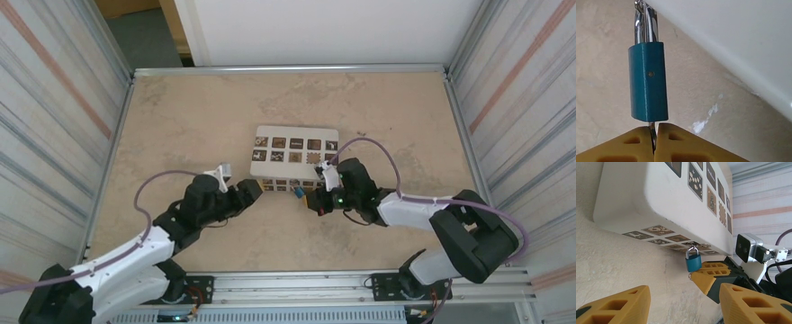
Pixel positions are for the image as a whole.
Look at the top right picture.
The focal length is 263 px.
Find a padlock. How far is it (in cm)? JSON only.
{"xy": [647, 80], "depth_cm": 7.9}
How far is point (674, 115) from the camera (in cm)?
15.0
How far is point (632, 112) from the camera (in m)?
0.084
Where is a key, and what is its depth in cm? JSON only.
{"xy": [653, 129], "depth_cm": 8.8}
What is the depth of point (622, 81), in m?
0.181
